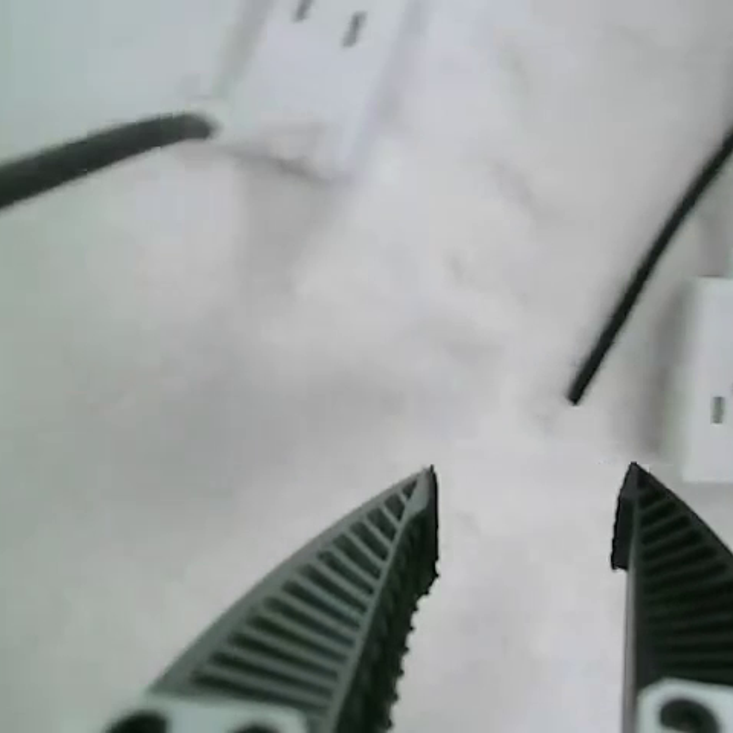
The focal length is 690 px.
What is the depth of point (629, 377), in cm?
16.9
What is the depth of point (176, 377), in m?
0.174
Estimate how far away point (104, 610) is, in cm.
19.7
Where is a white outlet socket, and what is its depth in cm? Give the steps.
Position in the image: (300, 80)
Opposite edges: (232, 37), (380, 93)
Size in pixels = √((380 − 232)² + (93 − 37)²) = 158 px
Physical size ≈ 3.3 cm
Distance = focal length × physical size ÷ size in pixels = 690 × 3.3 ÷ 158 = 14.4 cm
